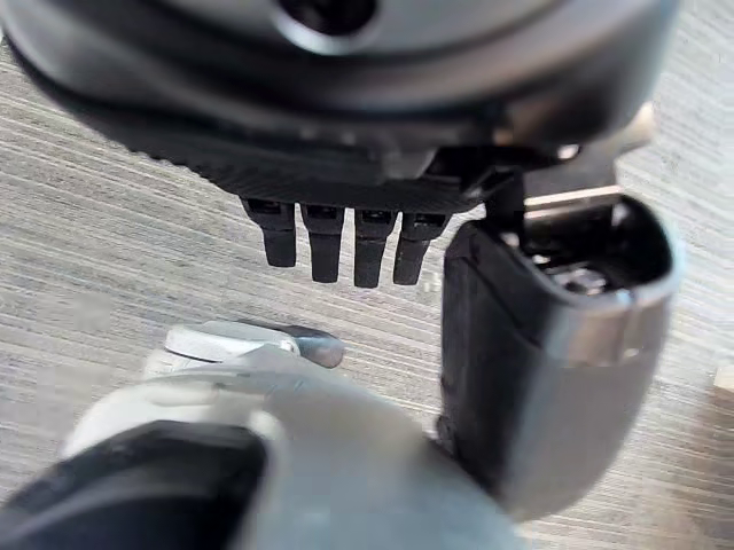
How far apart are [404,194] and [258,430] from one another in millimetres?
87

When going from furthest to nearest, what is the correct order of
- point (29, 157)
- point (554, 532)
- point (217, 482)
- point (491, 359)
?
point (554, 532) > point (29, 157) > point (217, 482) > point (491, 359)

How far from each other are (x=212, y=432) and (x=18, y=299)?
66.3cm

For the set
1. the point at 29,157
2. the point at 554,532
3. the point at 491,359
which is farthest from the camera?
the point at 554,532

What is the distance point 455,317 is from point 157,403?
0.132 m

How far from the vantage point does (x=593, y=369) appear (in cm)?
5.5

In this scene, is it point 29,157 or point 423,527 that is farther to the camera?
point 29,157

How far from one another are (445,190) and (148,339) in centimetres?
65.1

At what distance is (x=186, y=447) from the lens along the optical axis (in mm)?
104

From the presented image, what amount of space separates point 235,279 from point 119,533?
564 mm

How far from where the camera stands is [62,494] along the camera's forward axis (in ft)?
0.287

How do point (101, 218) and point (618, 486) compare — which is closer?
point (101, 218)

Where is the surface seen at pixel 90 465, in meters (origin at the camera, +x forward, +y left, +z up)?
(0.097, 0.082, -0.050)

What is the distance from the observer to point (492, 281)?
0.057 m

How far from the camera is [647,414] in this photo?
810 mm

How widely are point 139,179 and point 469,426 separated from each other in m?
0.680

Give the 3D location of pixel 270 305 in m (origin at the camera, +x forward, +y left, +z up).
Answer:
(0.616, 0.198, -0.031)

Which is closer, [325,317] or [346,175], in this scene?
[346,175]

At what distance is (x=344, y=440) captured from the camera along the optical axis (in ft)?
0.337

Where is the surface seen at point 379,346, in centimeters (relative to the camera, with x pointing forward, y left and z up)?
(65.9, 0.5, -11.1)

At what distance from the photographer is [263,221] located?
0.123m

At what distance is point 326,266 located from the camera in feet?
0.545

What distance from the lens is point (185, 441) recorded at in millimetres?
107
